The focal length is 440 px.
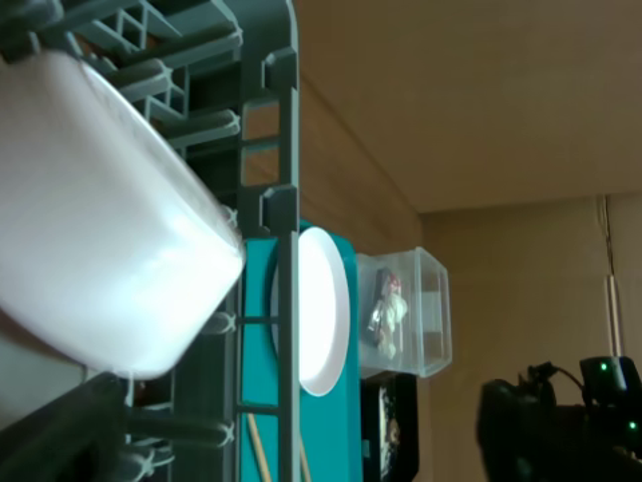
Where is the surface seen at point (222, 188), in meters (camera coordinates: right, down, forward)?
(-0.064, -0.035, 0.282)

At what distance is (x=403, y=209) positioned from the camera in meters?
1.018

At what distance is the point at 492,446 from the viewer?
0.297 ft

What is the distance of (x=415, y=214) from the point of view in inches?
45.24

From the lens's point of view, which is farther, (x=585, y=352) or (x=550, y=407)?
(x=585, y=352)

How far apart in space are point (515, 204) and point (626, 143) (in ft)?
1.549

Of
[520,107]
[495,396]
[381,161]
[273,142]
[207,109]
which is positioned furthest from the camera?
[381,161]

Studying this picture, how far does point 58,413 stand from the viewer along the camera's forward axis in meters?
0.071

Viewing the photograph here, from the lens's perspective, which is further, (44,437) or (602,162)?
(602,162)

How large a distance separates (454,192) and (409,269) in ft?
1.570

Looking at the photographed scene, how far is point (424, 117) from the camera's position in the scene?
2.195ft

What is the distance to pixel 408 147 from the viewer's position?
786mm

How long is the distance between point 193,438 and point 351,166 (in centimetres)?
55.0

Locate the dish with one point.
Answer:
[62, 228]

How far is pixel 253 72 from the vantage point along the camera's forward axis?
11.49 inches

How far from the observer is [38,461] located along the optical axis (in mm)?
63

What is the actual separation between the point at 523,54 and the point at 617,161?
47.8 cm

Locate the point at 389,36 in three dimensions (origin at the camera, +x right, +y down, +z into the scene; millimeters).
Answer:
(76, -225, 482)
